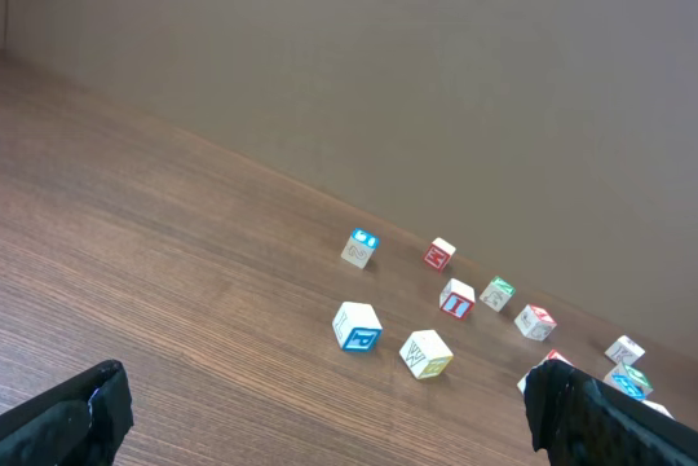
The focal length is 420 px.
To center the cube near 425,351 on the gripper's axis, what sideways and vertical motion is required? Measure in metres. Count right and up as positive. (0.078, -0.181)
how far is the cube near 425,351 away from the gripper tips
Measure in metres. 0.291
